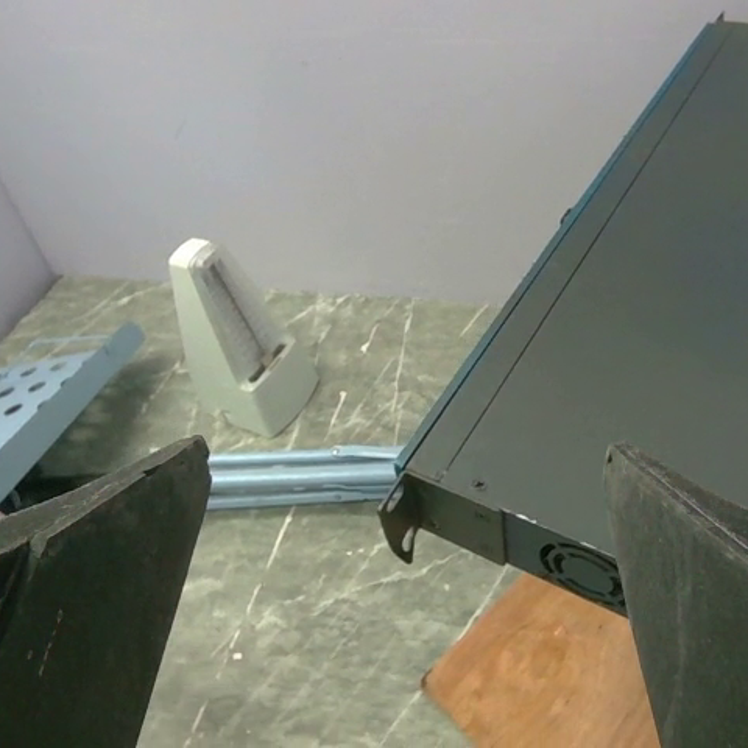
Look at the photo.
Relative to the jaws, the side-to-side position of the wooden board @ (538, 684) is 3.4 inches to the right.
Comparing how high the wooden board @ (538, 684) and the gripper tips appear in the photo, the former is lower.
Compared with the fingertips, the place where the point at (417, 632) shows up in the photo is lower.
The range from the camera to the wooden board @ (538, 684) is 19.2 inches.
